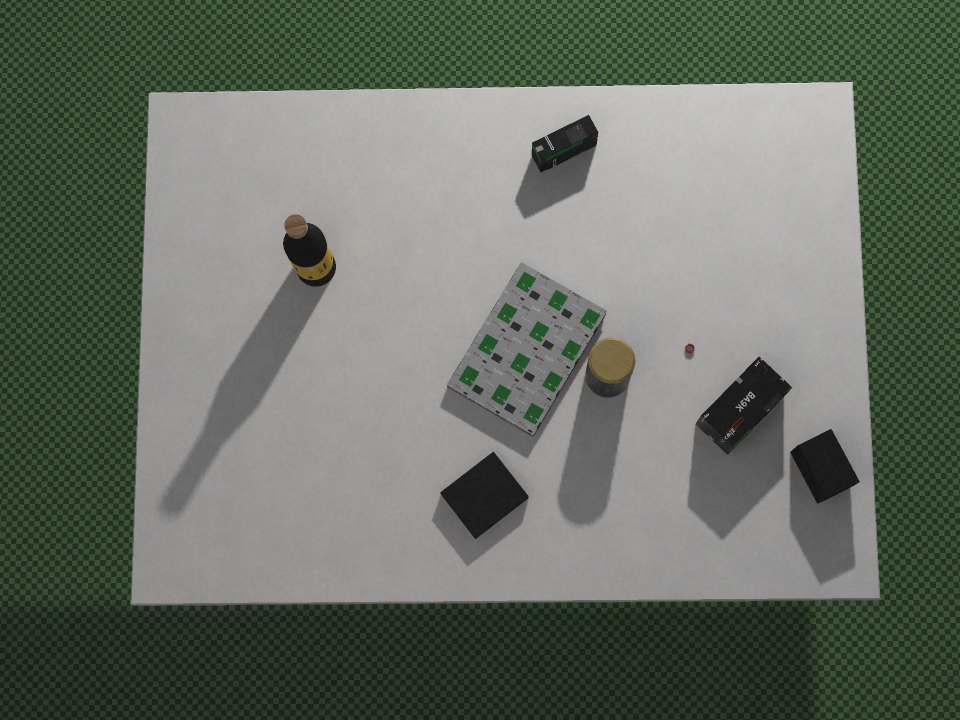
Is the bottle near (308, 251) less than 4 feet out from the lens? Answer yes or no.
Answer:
no
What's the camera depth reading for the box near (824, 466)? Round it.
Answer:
8 feet
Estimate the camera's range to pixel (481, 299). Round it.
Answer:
8 feet
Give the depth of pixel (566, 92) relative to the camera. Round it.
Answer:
8 feet
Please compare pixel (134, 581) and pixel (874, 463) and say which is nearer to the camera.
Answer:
pixel (134, 581)
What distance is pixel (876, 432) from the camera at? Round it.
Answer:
11 feet
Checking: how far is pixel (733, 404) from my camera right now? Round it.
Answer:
8 feet
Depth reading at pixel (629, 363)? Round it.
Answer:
8 feet
